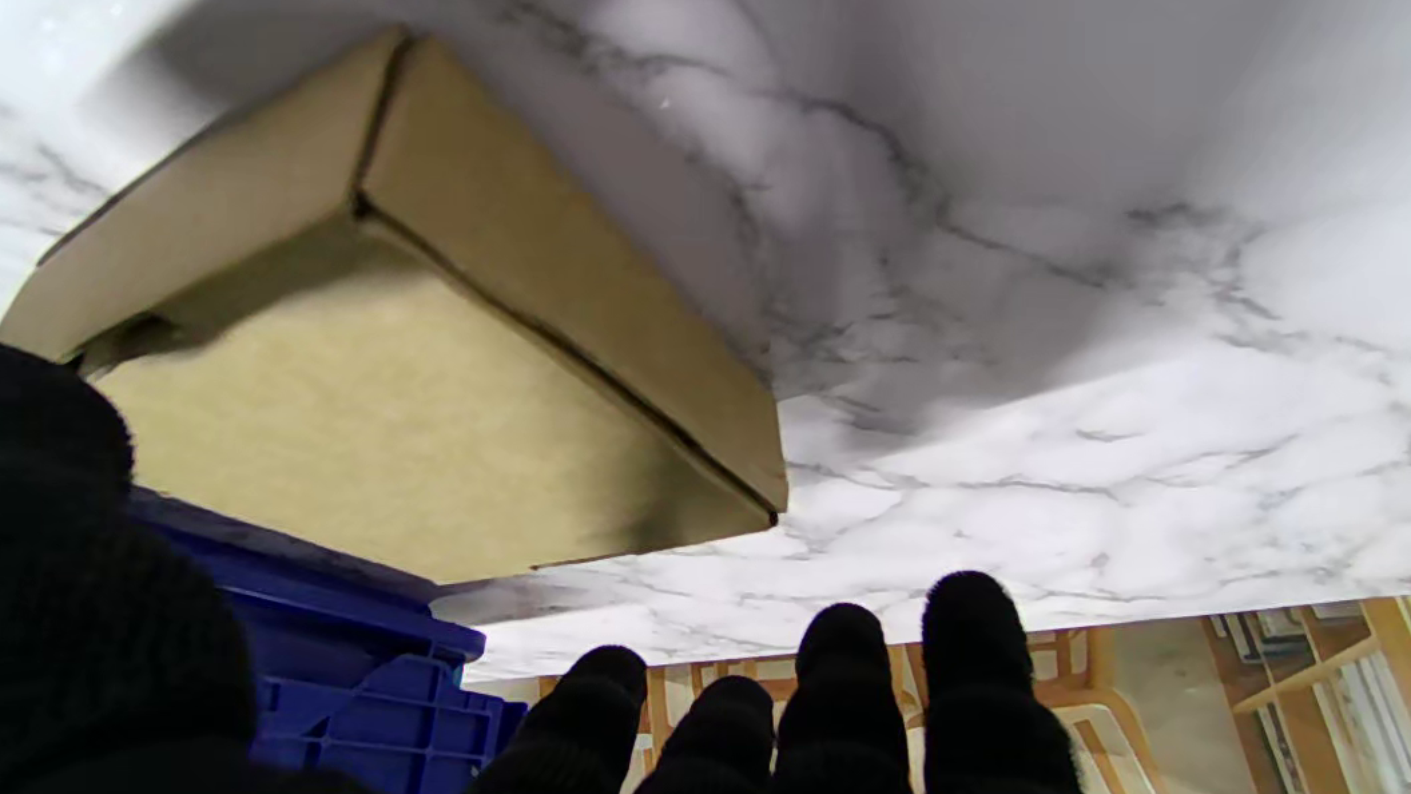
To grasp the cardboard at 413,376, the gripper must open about 109 millimeters.
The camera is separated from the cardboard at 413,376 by 104 millimeters.
